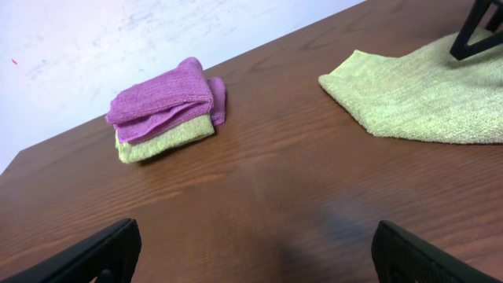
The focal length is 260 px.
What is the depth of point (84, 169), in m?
0.463
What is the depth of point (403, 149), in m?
0.268
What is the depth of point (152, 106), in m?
0.354
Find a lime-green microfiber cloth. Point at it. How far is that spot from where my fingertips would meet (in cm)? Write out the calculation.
Where the fingertips would meet: at (251, 232), depth: about 9.5 cm
Lime-green microfiber cloth: at (196, 129), depth: about 37.7 cm
Ahead = object depth - fingertip depth = 37.7 - 9.5 = 28.2 cm
Right of the fingertips: about -8.3 cm
Down from the fingertips: about -5.2 cm
Straight-line distance = sqrt(ahead^2 + right^2 + down^2) = sqrt(28.2^2 + (-8.3)^2 + (-5.2)^2) = 29.9 cm
